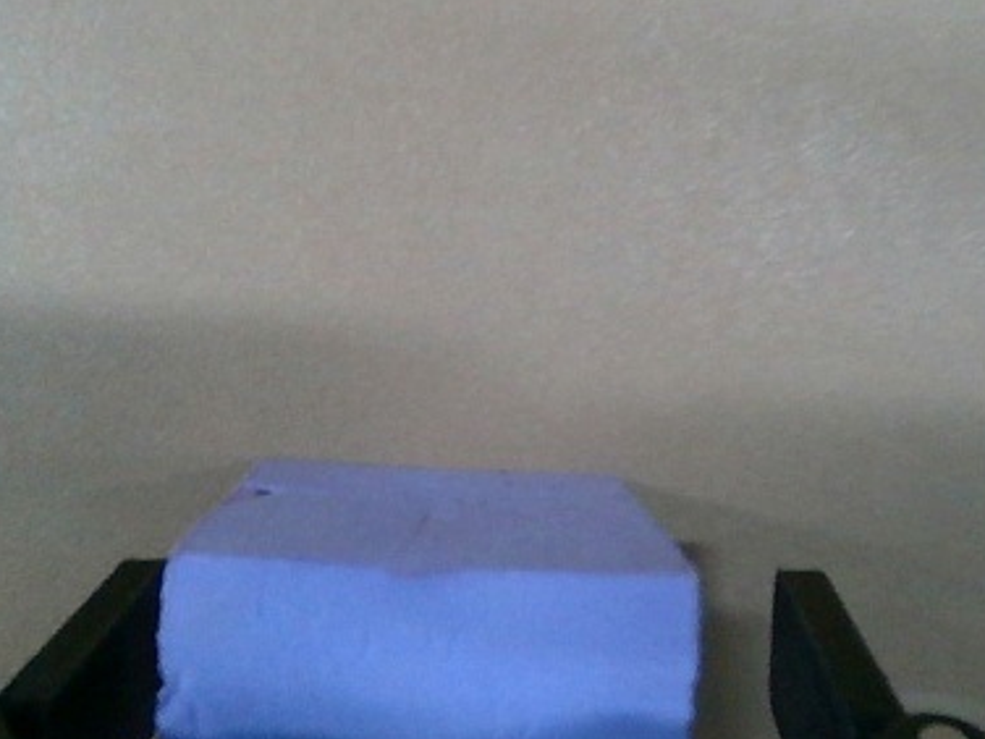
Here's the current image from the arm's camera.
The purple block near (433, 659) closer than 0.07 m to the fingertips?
yes

